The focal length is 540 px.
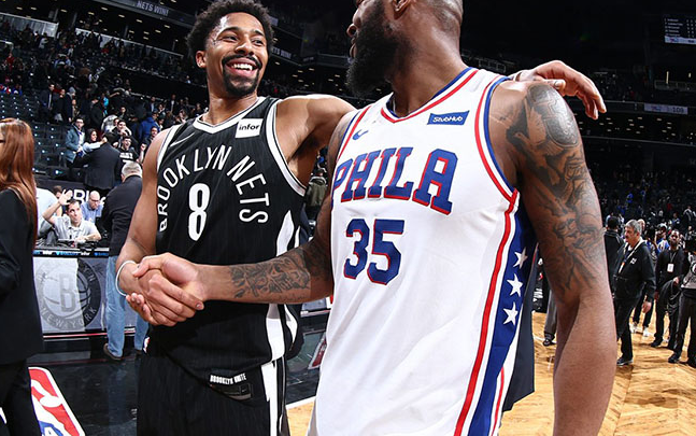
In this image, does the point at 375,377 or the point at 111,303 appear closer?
the point at 375,377

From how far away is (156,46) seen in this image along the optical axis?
104ft

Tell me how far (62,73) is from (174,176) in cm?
1742

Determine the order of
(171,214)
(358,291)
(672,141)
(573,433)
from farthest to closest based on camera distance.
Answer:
(672,141)
(171,214)
(358,291)
(573,433)

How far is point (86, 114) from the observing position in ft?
42.7

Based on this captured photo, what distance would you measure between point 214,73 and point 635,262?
638 centimetres

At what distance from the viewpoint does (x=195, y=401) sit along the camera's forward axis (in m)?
1.74

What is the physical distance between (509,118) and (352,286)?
0.51 meters

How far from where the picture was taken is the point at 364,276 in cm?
122

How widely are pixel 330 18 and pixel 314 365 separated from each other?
33580 millimetres

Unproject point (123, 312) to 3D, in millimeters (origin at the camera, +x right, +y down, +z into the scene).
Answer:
(-2014, 847, 4850)

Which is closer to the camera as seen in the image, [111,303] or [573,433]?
[573,433]

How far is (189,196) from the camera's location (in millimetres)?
1905

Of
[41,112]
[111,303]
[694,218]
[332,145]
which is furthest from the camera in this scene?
[694,218]

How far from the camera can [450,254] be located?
111cm

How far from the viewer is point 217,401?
174cm

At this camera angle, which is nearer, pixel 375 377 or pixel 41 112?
pixel 375 377

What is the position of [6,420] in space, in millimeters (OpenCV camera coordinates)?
(-1640, 972, 2616)

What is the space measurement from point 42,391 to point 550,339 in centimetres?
602

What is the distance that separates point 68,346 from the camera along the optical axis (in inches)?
203

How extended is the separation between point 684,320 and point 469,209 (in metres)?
7.78

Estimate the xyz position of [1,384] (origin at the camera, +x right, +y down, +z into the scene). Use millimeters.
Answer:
(-1620, 779, 2539)

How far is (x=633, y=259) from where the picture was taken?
6.85 metres
